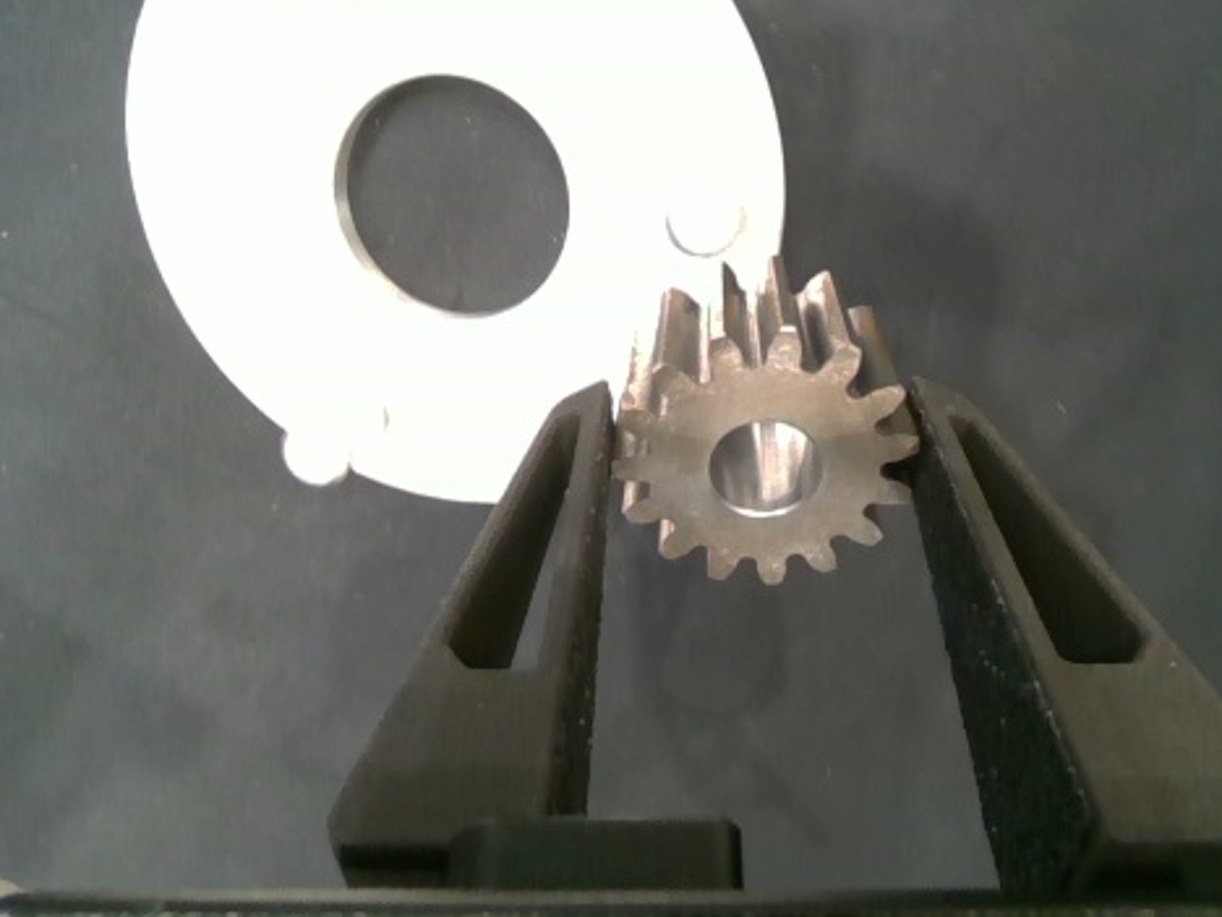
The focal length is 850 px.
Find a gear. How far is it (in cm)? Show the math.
Location: (761, 442)
Edges: (722, 295), (791, 555)
Apparent size = sqrt((791 - 722)^2 + (555 - 295)^2) = 269 px
Actual size ≈ 3.7 cm
Distance from the camera = focal length * actual size / apparent size = 850 * 3.7 / 269 = 11.7 cm
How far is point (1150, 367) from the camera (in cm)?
18.8
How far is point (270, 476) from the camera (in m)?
0.215
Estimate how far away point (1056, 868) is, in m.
0.070
